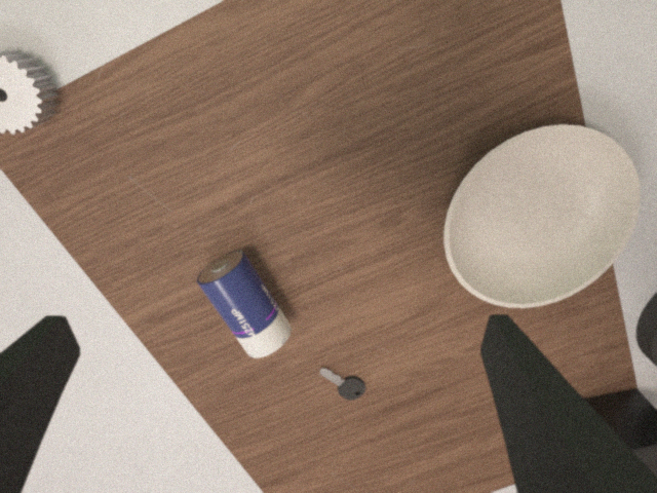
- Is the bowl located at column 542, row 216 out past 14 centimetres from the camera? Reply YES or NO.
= YES.
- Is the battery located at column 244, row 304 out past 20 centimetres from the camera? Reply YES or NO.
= YES.
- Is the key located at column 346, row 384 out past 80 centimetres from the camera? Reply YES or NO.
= NO.
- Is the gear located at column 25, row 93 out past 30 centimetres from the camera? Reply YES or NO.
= NO.
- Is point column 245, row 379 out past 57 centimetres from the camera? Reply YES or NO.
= NO.
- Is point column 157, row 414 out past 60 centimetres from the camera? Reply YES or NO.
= NO.
